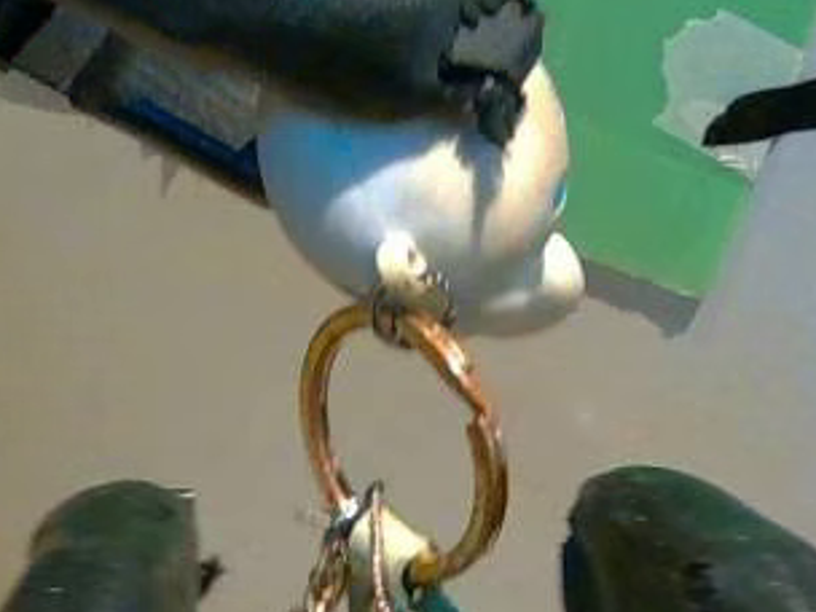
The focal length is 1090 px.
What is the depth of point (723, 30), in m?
0.375
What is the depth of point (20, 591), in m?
0.078
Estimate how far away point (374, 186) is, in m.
0.100
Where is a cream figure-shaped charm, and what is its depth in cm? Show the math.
Position in the image: (390, 205)
Edge pixels: (287, 235), (566, 193)
Size in pixels = √((566 - 287)² + (235 - 193)²) = 282 px
Real size ≈ 2.8 cm
Depth = focal length × real size / size in pixels = 1090 × 2.8 / 282 = 10.8 cm
